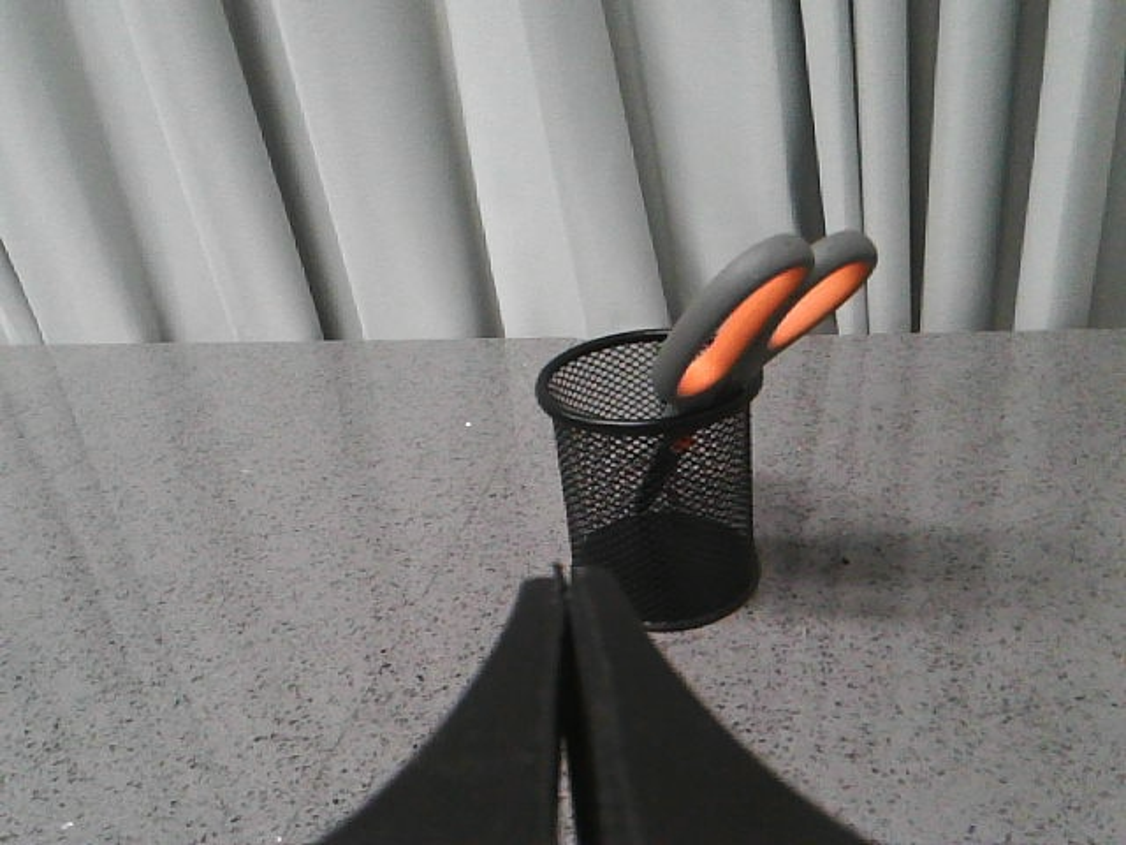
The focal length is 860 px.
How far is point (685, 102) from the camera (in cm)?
58.4
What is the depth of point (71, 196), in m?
0.699
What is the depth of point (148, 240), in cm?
73.4
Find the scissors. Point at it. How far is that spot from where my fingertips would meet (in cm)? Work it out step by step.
Where the fingertips would meet: pixel (574, 638), depth ≈ 11.7 cm
Scissors: pixel (783, 286), depth ≈ 25.3 cm
Forward = object depth − fingertip depth = 25.3 − 11.7 = 13.6 cm
Right of the fingertips ≈ 6.2 cm
Down from the fingertips ≈ -6.6 cm
Total distance = √(forward² + right² + down²) = √(13.6² + 6.2² + (-6.6)²) = 16.3 cm
